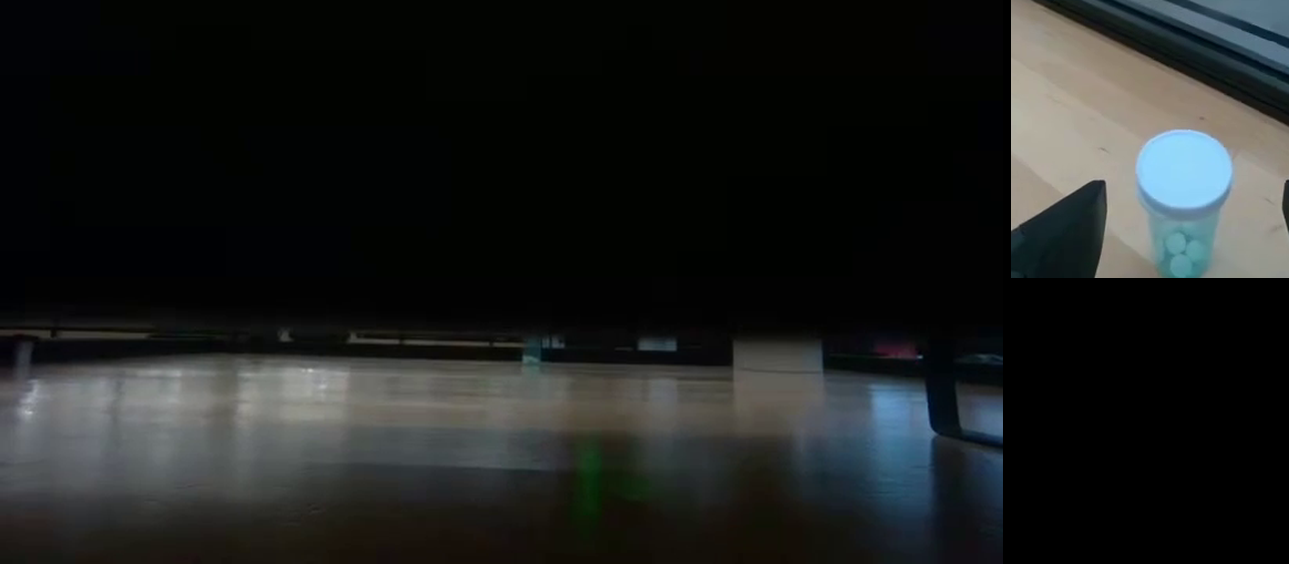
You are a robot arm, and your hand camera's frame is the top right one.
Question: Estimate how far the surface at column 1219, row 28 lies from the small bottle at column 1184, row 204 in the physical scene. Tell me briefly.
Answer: It comes to 175.7 cm.

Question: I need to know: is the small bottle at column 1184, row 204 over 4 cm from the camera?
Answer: Yes.

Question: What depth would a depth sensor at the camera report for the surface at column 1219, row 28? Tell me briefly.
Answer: Somewhere near 172.4 cm.

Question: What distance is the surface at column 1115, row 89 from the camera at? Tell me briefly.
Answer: 20.8 cm or so.

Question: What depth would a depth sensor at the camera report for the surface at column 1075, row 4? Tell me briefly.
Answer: 24.8 cm, roughly.

